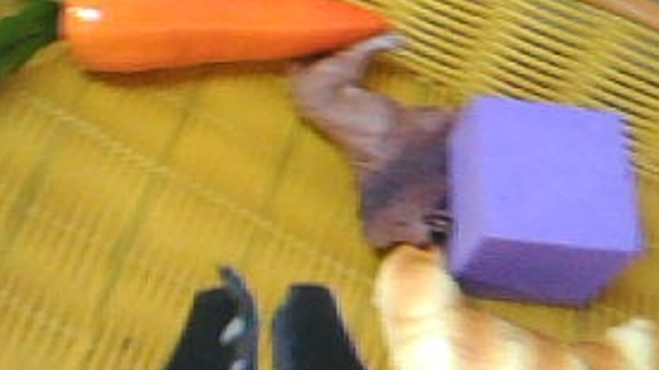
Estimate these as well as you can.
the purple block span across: 68 millimeters
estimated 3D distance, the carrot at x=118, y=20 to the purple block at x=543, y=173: 177 millimeters
